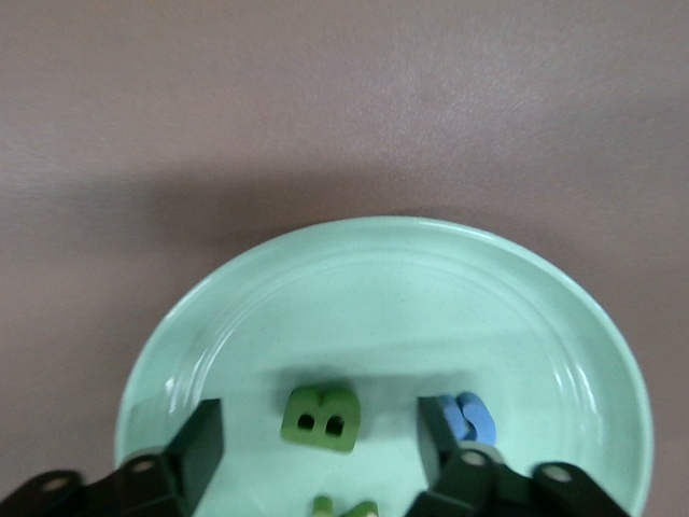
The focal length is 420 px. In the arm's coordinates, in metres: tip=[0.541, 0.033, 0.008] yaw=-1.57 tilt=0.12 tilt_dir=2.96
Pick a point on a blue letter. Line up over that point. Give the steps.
Blue letter: at (473, 419)
Where the gripper would land: (319, 411)
Error right in the picture ≈ 0.062 m
Error up in the picture ≈ -0.006 m
Picture right, in the arm's axes = (cos(yaw), sin(yaw)) = (cos(-1.57), sin(-1.57)) = (0.001, -1.000)
Picture up, in the arm's axes = (-sin(yaw), cos(yaw)) = (1.000, 0.001)
Move = error right * picture right + error up * picture up = 0.062 * (0.001, -1.000) + (-0.006) * (1.000, 0.001) = (-0.006, -0.062) m
New position = tip + move = (0.541, 0.033) + (-0.006, -0.062) = (0.535, -0.029) m
Distance to move = sqrt((-0.006)^2 + (-0.062)^2) = 0.062 m
Lined up already (within 0.02 m)? 0.062 >= 0.02, so no
